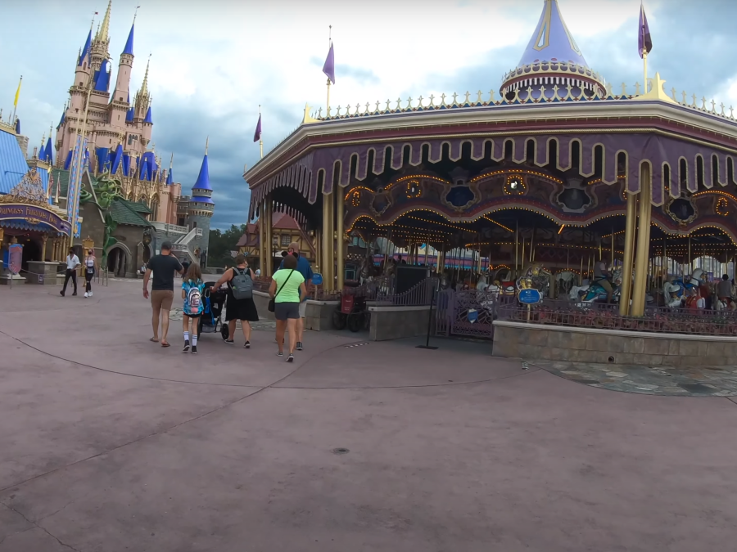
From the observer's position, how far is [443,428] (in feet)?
16.7

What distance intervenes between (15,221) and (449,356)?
69.8ft

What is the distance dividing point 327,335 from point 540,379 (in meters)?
5.28

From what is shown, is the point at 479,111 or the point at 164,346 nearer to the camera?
the point at 164,346

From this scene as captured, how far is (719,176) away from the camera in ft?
35.4

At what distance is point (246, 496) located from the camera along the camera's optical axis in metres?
3.37

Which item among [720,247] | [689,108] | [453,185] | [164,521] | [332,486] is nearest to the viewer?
[164,521]

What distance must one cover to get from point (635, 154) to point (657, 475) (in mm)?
8112

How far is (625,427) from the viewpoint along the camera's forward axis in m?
5.40

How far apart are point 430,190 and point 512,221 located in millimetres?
3932

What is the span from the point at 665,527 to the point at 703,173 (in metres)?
9.84

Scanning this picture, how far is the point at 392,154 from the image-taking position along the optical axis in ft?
40.4

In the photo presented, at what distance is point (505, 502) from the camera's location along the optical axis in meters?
3.48

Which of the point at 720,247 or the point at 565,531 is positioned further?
the point at 720,247

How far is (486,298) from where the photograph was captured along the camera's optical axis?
1276cm

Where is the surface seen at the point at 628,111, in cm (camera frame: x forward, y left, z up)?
(1032, -519, 328)

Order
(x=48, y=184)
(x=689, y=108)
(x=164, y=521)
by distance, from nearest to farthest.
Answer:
(x=164, y=521) < (x=689, y=108) < (x=48, y=184)

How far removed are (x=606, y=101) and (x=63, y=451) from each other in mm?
10732

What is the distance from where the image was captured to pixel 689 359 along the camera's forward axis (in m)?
9.82

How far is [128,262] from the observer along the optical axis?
45.5m

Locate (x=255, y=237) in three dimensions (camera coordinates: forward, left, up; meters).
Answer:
(49.16, 10.58, 3.62)

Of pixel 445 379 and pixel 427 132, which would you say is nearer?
pixel 445 379

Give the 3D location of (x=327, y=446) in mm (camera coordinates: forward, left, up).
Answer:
(4379, 339, -1439)
